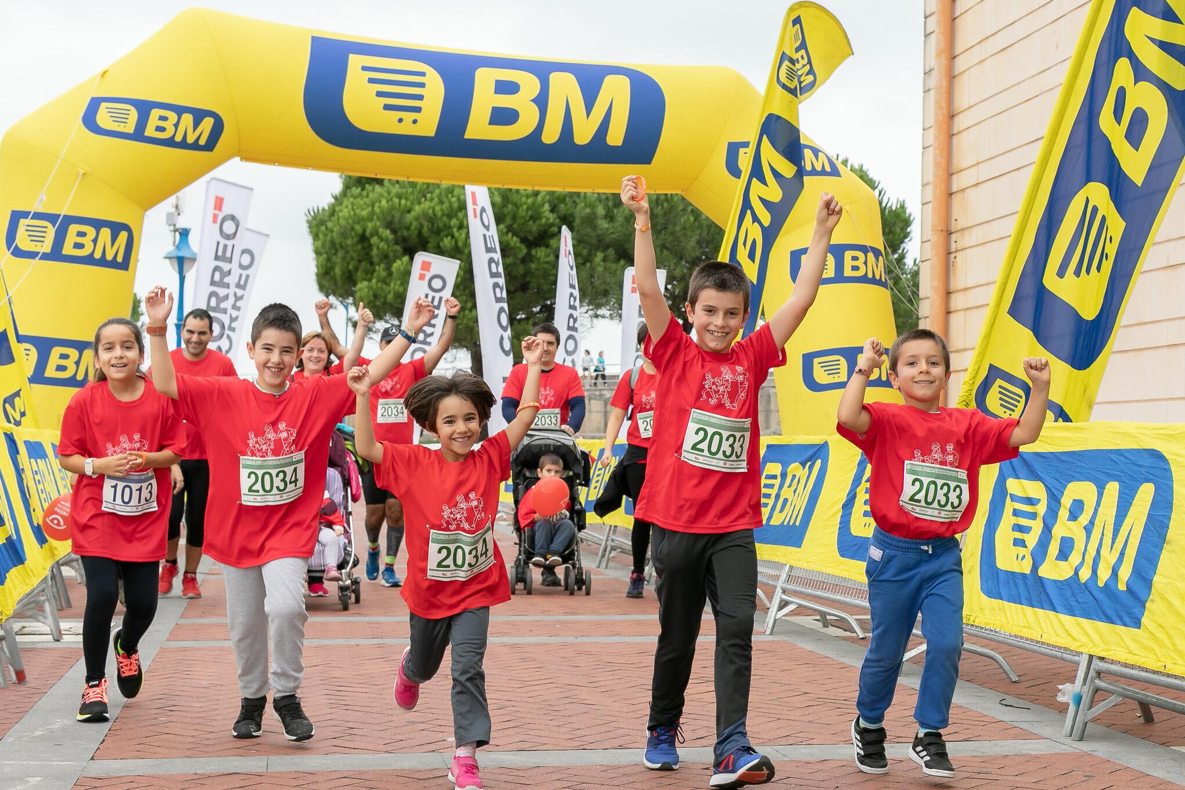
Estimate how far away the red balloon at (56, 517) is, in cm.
682.4
